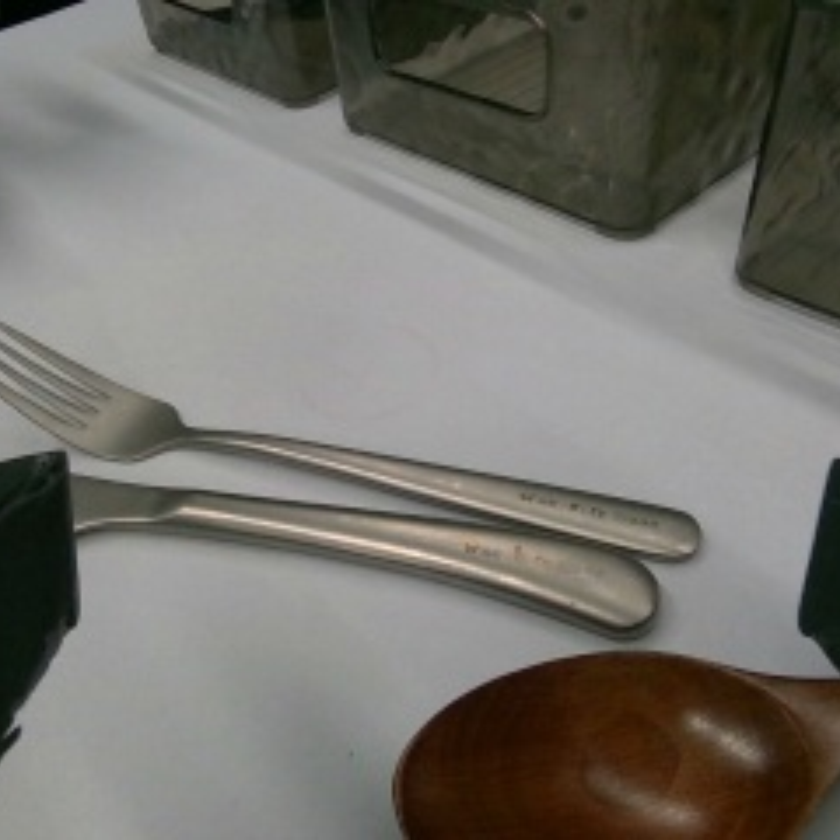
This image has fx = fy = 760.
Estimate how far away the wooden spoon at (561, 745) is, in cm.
11.9
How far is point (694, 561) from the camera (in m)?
0.15
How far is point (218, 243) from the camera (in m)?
0.27
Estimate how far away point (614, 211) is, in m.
0.23
